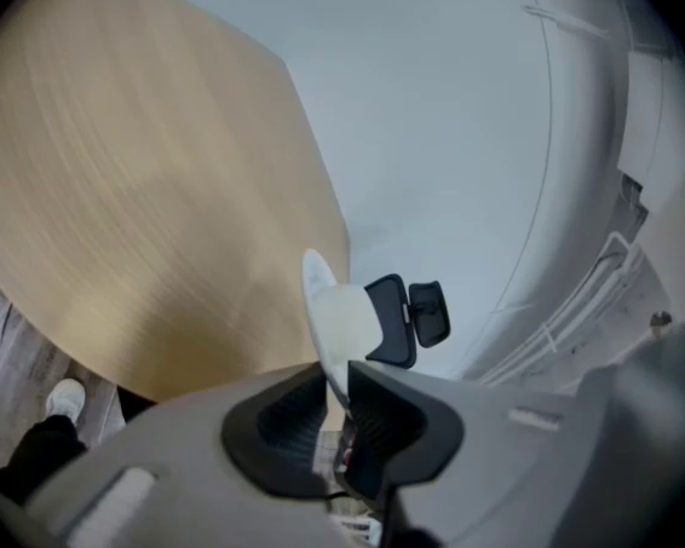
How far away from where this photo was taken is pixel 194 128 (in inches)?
5.85

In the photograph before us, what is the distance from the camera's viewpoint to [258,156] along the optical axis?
289mm

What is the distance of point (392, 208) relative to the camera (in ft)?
3.28

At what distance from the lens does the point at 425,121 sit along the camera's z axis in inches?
26.46

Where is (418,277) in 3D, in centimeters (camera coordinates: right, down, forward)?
(60.0, 2.9, 140.4)

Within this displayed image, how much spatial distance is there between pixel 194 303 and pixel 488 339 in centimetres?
352.3

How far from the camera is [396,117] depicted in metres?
0.67

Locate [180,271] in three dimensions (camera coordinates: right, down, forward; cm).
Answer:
(-15.1, -0.2, 13.5)

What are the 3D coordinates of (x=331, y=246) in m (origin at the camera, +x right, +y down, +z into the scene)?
(-0.042, -0.103, 0.666)

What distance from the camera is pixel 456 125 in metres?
0.67

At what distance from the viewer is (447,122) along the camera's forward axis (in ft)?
2.18

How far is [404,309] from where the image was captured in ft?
2.92

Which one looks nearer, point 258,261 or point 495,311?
point 258,261

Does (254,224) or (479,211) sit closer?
(254,224)

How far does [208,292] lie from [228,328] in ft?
0.16

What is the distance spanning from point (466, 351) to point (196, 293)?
370.4 centimetres

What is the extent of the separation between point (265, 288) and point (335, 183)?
80.4 cm

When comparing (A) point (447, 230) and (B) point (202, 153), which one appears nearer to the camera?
(B) point (202, 153)

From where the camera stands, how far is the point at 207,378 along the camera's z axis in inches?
5.47

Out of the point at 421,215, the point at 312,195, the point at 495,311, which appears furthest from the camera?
the point at 495,311

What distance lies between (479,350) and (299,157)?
3.86 metres

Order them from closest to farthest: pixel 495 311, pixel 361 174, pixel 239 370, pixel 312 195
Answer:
1. pixel 239 370
2. pixel 312 195
3. pixel 361 174
4. pixel 495 311

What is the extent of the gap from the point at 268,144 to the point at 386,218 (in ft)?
2.72
